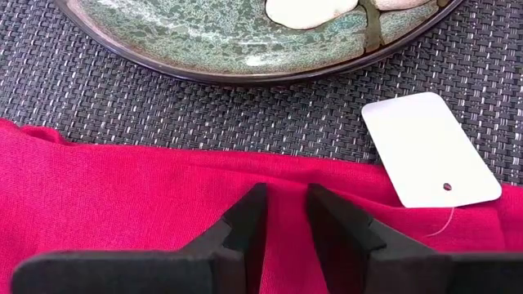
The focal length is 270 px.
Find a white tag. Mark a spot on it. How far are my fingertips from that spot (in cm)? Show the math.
Where the fingertips would meet: at (288, 195), depth ≈ 11.0 cm
White tag: at (429, 149), depth ≈ 10.5 cm
Forward = object depth − fingertip depth = 10.5 − 11.0 = -0.5 cm
Right of the fingertips ≈ 5.6 cm
Down from the fingertips ≈ -1.9 cm
Total distance = √(forward² + right² + down²) = √((-0.5)² + 5.6² + (-1.9)²) = 5.9 cm
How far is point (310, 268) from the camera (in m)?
0.100
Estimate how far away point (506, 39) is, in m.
0.114
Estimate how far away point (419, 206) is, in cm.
9.9
